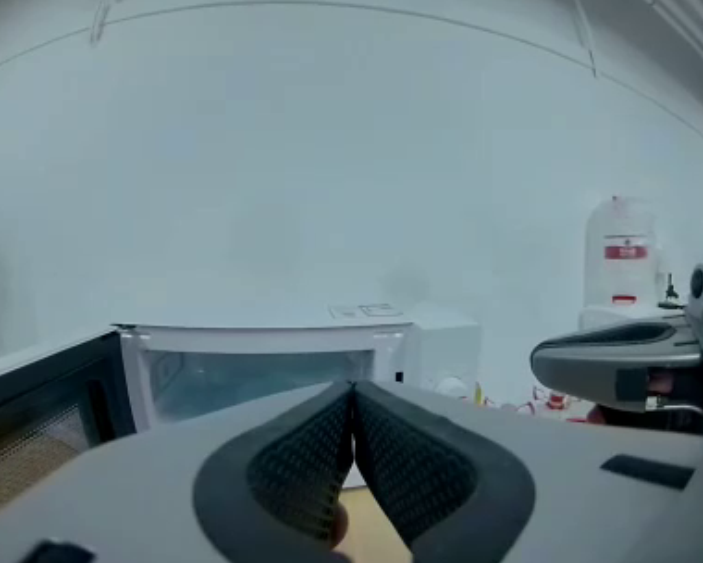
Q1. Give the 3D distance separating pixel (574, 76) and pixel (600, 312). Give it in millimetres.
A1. 1232 mm

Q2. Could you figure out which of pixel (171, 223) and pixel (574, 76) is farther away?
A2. Pixel (574, 76)

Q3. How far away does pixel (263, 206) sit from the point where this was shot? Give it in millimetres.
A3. 908 mm

